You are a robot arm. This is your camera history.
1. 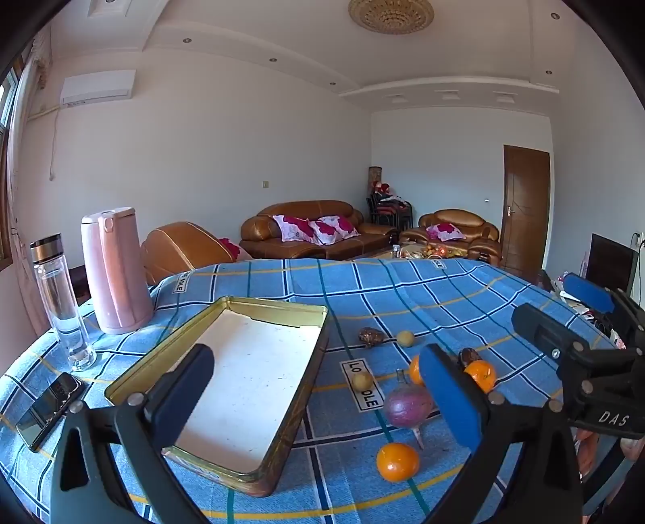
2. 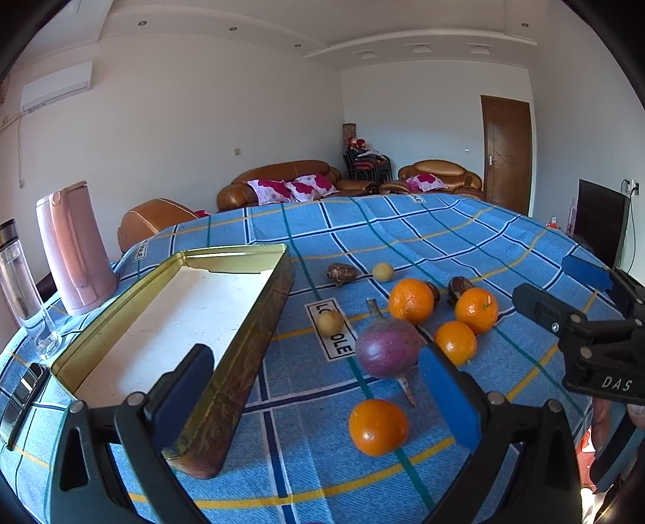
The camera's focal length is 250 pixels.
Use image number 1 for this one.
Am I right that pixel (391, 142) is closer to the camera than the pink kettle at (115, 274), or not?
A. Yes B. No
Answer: B
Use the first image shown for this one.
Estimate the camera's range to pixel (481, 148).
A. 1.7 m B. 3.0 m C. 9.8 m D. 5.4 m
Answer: B
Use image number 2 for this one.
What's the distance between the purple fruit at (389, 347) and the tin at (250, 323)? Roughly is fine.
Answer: 0.1 m
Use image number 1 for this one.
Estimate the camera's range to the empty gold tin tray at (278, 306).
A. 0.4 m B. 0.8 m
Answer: A
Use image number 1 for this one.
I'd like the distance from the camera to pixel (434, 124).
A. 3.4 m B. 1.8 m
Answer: A
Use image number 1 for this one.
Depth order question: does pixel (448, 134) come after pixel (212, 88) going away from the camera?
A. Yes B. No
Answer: A
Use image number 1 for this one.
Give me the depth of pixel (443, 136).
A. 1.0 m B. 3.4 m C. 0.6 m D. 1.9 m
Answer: B
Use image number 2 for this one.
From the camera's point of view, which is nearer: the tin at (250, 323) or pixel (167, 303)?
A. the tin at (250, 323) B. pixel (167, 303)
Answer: A
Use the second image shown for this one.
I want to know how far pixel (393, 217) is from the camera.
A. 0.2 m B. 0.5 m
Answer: B
